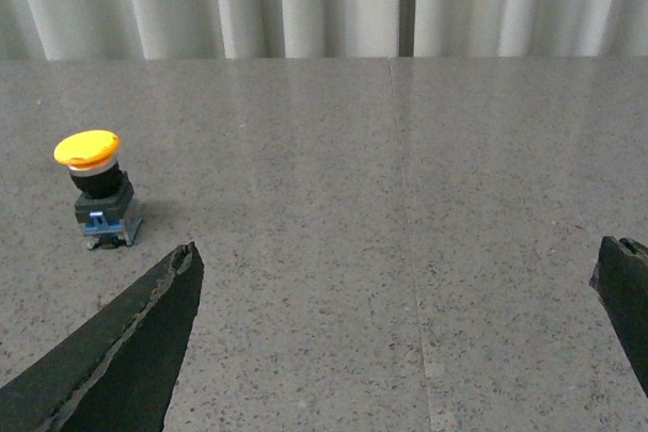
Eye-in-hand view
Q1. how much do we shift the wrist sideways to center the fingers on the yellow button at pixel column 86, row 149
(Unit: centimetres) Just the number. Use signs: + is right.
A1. -17.3

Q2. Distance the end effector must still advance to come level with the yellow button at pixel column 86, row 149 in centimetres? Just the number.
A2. 19.0

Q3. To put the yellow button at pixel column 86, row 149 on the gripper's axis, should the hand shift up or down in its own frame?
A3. down

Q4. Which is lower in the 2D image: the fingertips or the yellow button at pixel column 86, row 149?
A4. the fingertips

